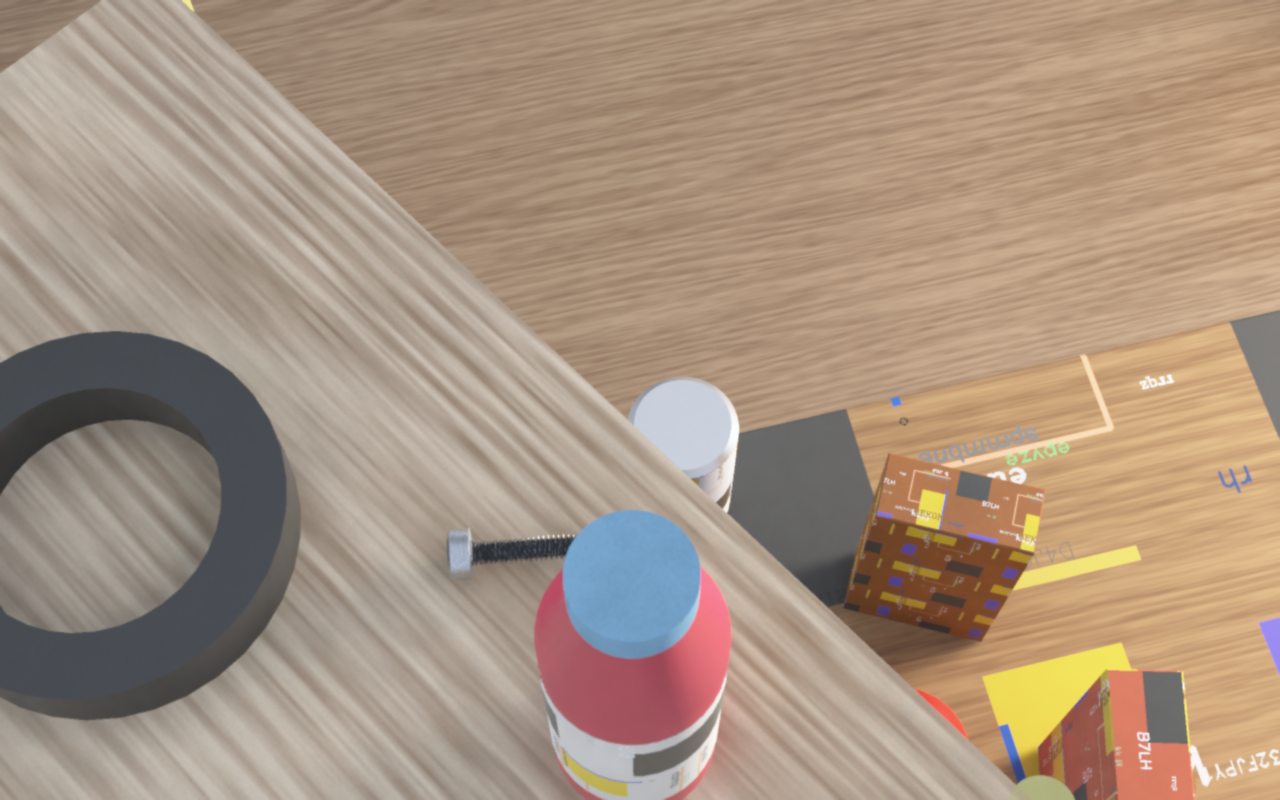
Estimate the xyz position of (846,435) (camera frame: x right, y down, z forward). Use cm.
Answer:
(13.7, 2.4, 119.2)

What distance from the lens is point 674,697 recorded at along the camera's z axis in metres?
0.41

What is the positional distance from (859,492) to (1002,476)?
9.5 cm

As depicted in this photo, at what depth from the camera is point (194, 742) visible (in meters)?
0.52

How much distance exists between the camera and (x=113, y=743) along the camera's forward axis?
1.702 feet

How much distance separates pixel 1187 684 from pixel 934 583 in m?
0.19

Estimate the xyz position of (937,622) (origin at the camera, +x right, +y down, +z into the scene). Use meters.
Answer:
(0.186, 0.139, 1.121)

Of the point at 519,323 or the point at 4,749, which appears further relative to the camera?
the point at 519,323

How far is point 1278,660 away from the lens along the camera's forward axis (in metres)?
1.13

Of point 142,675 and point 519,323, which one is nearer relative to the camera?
point 142,675

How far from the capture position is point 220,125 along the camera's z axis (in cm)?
60.4

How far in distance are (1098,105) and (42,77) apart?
1.63 metres

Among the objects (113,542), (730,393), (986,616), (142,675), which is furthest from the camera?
(730,393)

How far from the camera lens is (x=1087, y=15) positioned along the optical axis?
6.896 ft

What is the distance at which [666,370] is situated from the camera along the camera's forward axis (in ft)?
6.28

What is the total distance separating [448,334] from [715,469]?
498 mm

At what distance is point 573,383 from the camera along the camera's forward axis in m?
0.56
